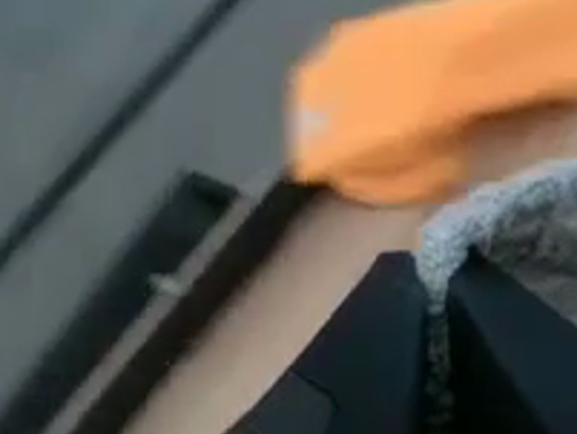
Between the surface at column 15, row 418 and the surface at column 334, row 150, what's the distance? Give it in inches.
About 22.7 inches, straight-line.
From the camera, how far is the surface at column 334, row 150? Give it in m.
It's roughly 0.539 metres from the lens.
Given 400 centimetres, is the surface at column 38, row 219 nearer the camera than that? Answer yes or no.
Yes.
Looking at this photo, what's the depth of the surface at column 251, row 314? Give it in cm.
53.5 centimetres or so.
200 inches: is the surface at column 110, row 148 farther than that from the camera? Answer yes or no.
No.
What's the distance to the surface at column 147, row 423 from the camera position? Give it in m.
Approximately 0.526 metres.
